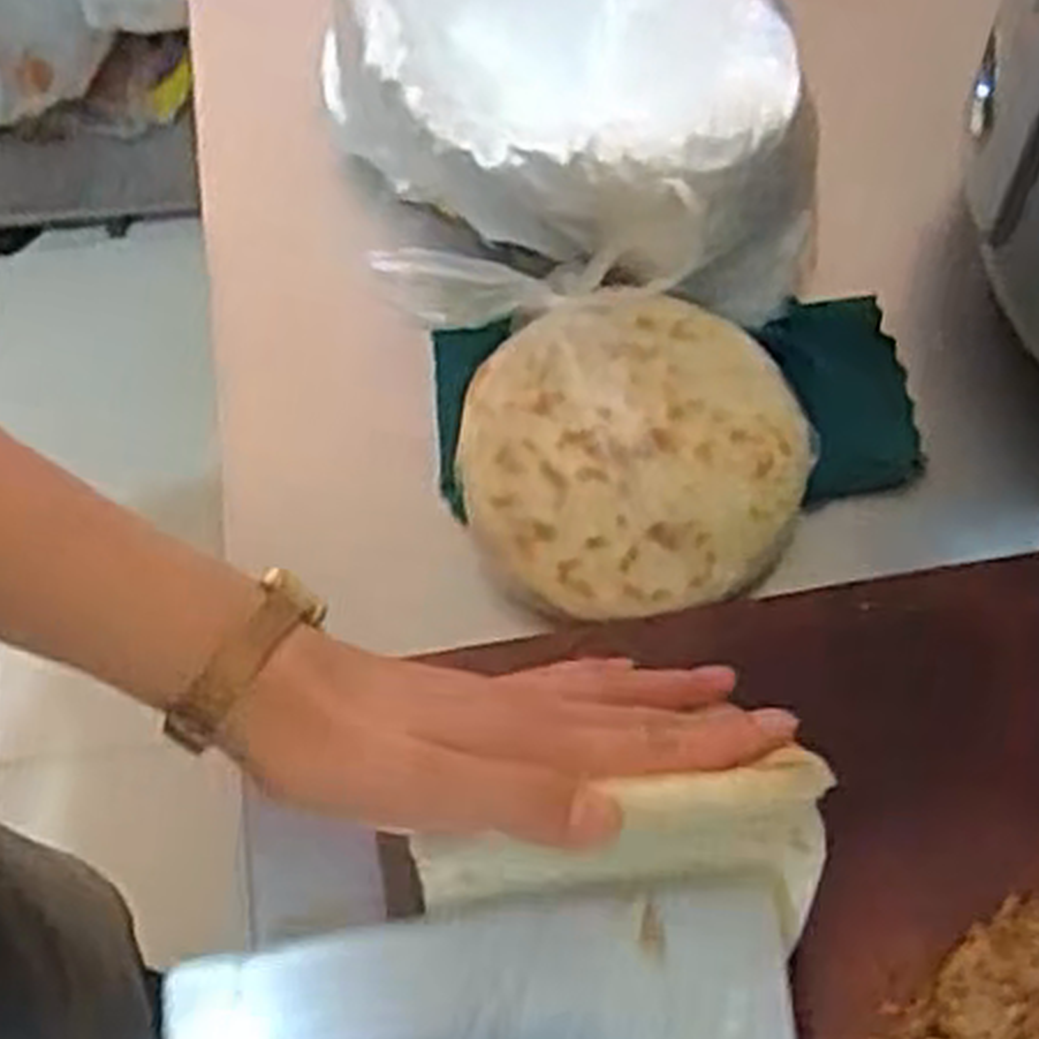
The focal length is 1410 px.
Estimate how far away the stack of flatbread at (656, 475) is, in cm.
52.5
